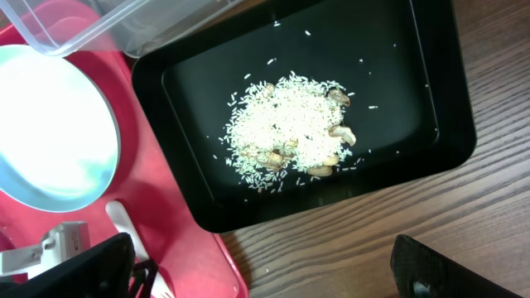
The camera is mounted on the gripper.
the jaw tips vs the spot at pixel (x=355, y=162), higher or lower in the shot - lower
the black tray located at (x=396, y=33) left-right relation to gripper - right
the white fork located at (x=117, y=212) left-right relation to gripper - left
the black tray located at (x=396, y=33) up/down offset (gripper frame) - 6.6 centimetres up
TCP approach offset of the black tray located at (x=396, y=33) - 19.4 centimetres
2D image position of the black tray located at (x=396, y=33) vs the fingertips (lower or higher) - higher
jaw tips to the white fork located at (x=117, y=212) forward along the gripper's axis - 18.6 centimetres
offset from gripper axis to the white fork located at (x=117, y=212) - 17.5 centimetres left / 13.1 centimetres down
